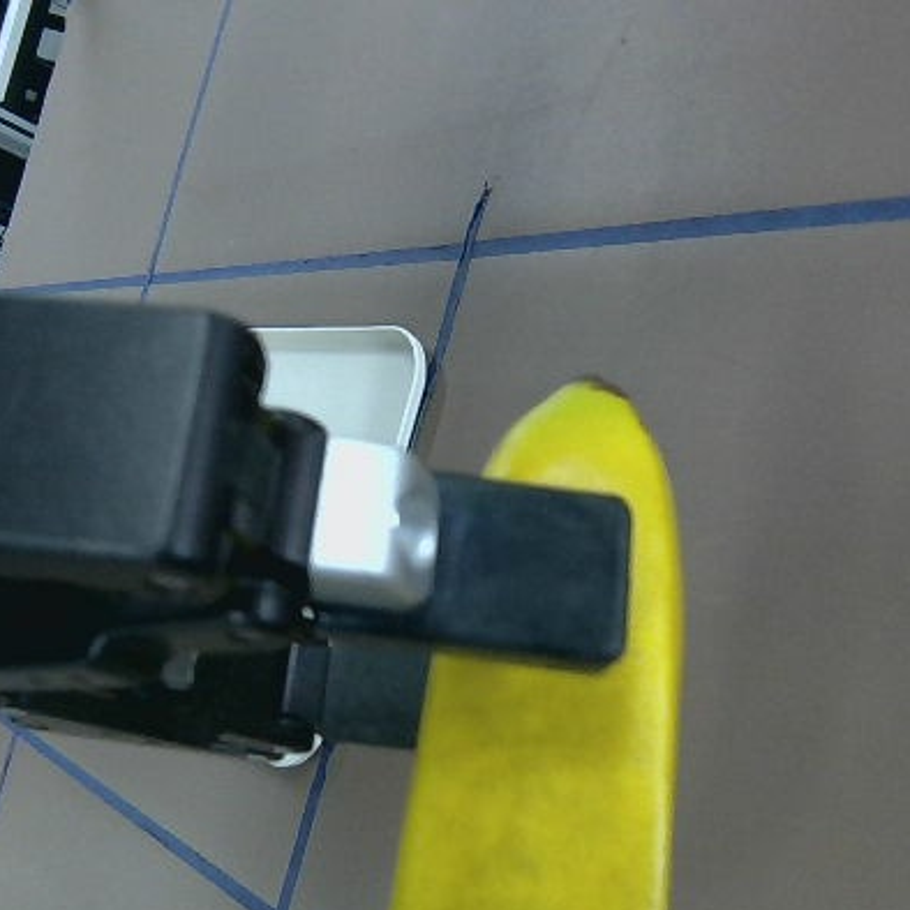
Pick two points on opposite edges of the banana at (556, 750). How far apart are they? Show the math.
Actual size ≈ 3.3 cm
Edge pixels: (422, 739), (675, 760)
Apparent size = √((675 - 422)² + (760 - 739)²) = 254 px
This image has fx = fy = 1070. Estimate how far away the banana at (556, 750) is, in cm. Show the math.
Depth = focal length · actual size / apparent size = 1070 · 3.3 / 254 = 13.9 cm
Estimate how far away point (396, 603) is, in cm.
12.9
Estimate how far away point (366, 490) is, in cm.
12.7
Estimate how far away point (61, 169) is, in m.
1.134
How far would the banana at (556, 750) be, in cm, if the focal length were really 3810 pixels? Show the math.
Depth = focal length · actual size / apparent size = 3810 · 3.3 / 254 = 49.5 cm
